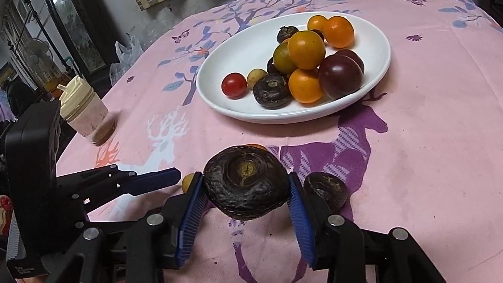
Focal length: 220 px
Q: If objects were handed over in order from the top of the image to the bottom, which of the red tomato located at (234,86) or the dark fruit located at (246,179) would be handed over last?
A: the dark fruit
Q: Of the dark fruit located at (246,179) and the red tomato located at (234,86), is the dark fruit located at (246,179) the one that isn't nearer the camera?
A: no
